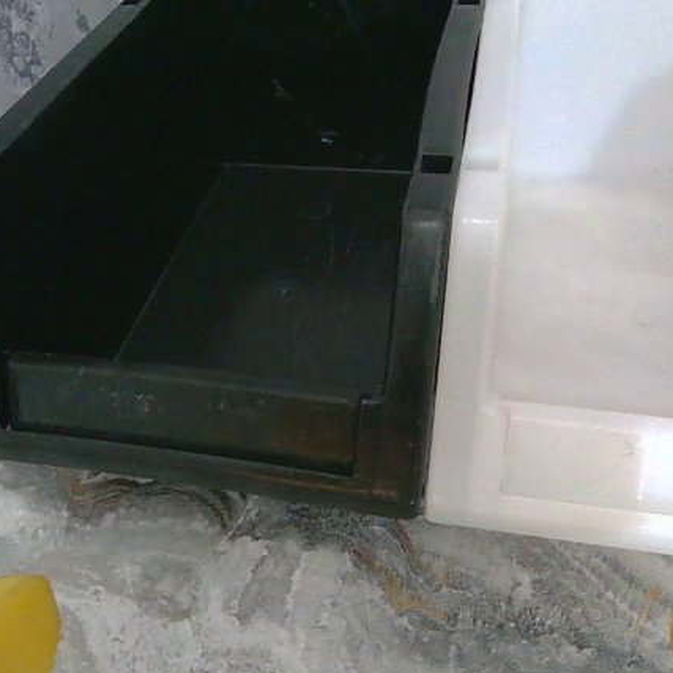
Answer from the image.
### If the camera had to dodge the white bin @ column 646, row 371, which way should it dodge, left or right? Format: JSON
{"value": "left"}

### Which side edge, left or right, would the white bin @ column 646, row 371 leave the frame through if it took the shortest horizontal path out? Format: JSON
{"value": "right"}

